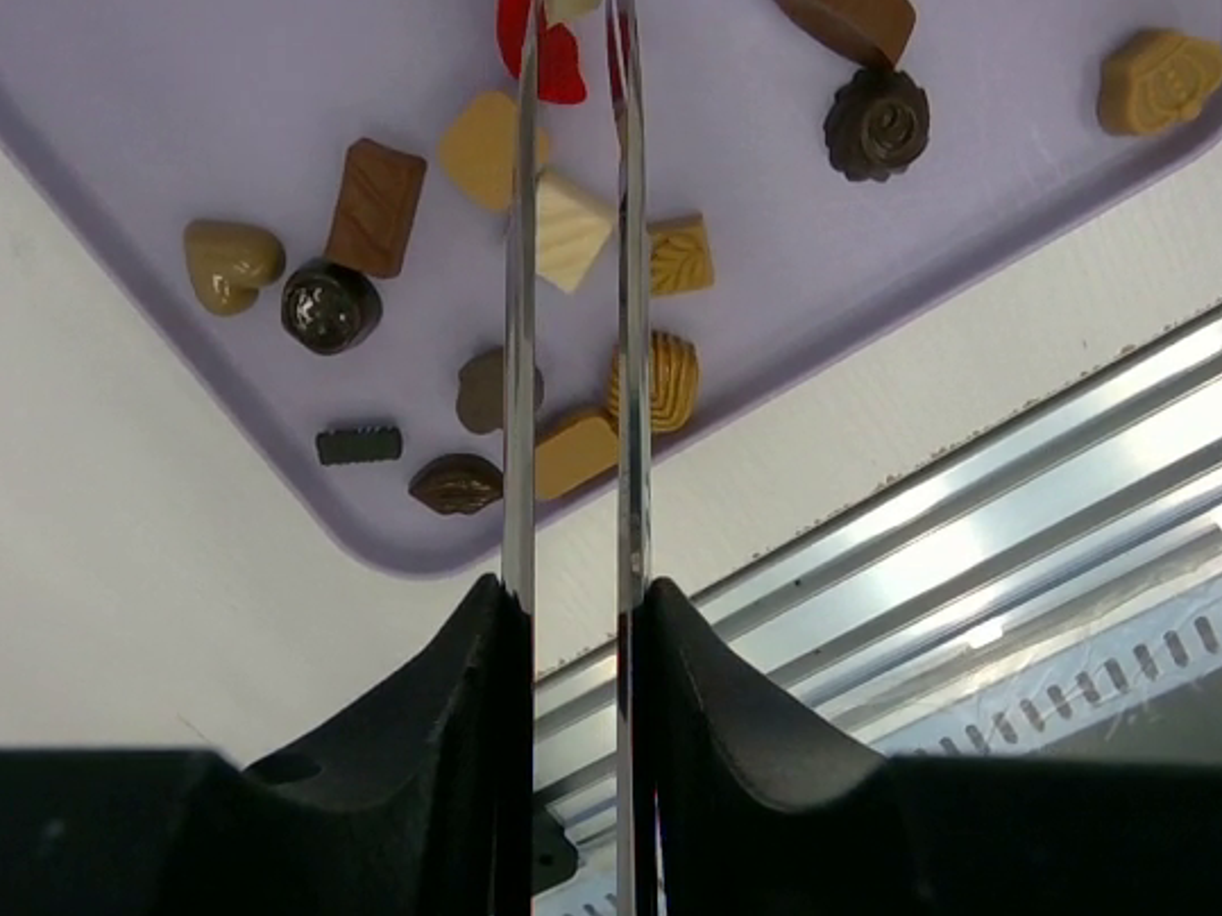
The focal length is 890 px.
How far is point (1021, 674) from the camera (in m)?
0.326
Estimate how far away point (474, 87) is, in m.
0.246
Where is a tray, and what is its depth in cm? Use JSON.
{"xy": [168, 87], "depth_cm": 24.7}
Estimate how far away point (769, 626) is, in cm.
32.2
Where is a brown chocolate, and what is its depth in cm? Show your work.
Pixel: (379, 196)
Edges: (361, 271), (389, 147)
Span in pixels = √((389 - 361)² + (271 - 147)²) = 127 px
Actual span ≈ 3.5 cm
Distance = focal length · actual span / span in pixels = 890 · 3.5 / 127 = 24.5 cm
